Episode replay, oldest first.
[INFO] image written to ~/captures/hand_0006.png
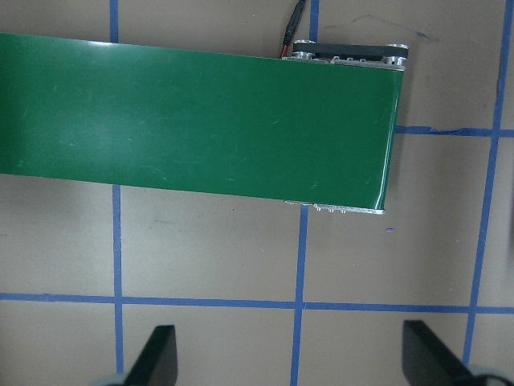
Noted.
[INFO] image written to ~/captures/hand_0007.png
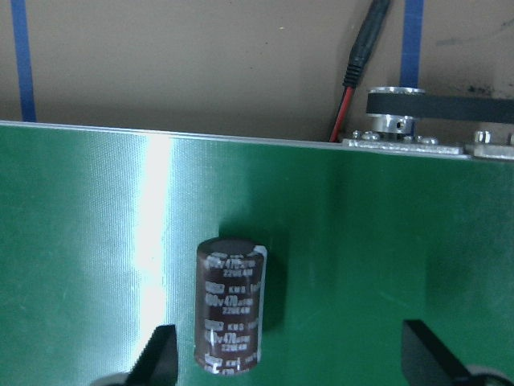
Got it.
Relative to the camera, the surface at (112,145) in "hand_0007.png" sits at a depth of 175 mm.
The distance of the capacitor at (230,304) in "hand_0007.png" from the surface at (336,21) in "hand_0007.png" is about 163 mm.
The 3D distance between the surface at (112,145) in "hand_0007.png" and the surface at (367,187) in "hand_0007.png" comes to 119 mm.
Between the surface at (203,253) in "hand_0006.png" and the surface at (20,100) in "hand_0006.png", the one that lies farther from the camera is the surface at (203,253) in "hand_0006.png".
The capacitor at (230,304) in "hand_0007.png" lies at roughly 153 mm from the camera.
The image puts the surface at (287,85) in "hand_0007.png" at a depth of 220 mm.
